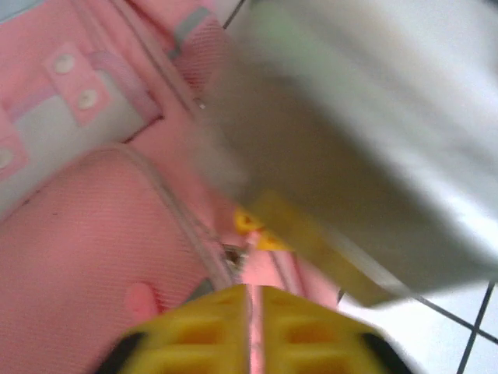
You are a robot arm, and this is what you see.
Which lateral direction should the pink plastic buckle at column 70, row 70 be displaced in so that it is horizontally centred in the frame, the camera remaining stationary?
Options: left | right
right
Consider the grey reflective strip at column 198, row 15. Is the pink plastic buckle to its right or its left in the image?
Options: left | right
left
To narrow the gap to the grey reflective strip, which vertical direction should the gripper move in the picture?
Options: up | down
up
